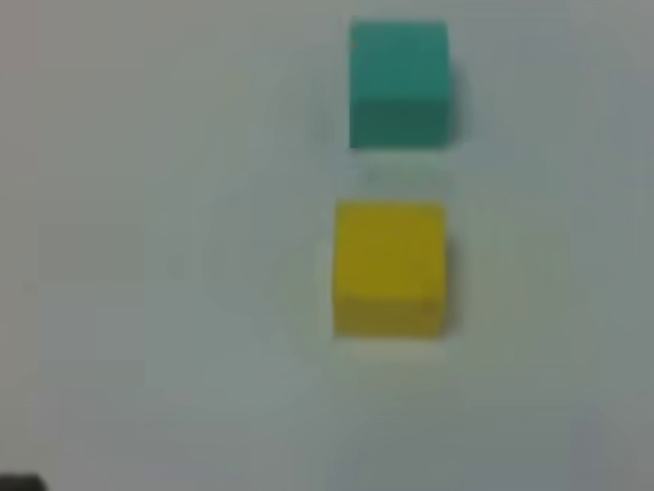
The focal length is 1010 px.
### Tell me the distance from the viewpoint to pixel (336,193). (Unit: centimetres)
41.5 cm

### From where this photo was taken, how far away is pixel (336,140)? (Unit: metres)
0.429 m

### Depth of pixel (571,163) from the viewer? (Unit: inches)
16.6 in

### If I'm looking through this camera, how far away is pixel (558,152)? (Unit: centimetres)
42.4 cm

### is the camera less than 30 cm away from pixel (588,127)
no

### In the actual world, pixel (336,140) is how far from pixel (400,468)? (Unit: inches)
5.7 in

